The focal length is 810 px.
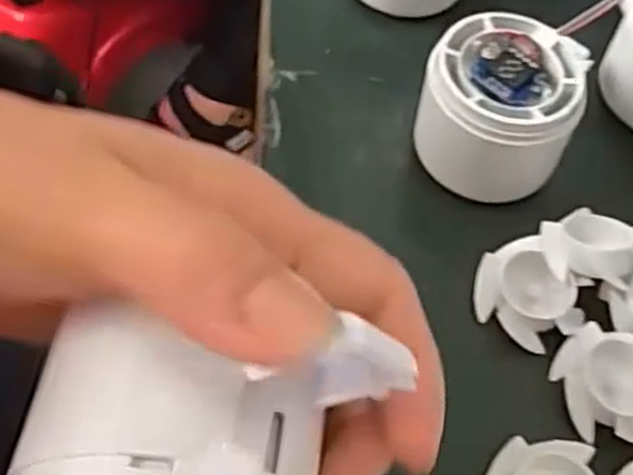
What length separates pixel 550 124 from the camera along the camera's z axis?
10.76 inches

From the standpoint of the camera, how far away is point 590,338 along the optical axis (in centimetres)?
27.7

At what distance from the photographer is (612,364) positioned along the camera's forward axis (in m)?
0.28

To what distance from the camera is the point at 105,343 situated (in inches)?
6.78

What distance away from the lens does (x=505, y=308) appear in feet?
0.92

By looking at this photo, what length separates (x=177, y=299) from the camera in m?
0.15

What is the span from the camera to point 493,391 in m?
0.28

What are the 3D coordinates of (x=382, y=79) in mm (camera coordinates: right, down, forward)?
(30, -67, 344)

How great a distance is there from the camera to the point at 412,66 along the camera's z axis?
341 millimetres

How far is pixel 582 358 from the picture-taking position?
277 millimetres
